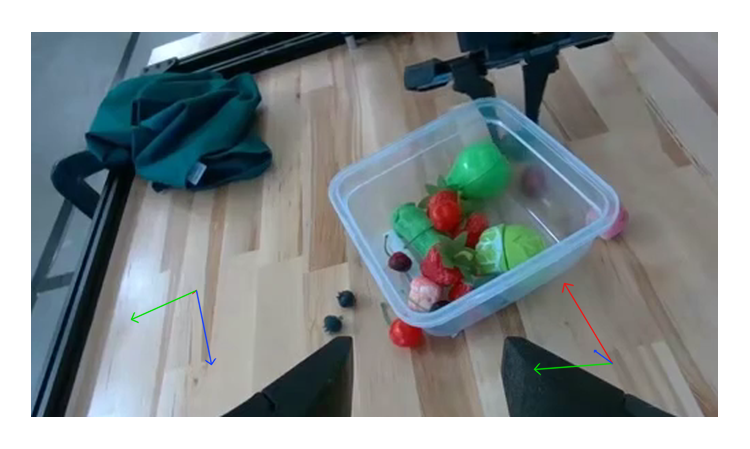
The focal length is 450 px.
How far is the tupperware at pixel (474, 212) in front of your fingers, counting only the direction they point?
Around 28.1 centimetres forward.
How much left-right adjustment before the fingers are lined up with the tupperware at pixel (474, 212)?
It comes to 5.5 centimetres to the right.
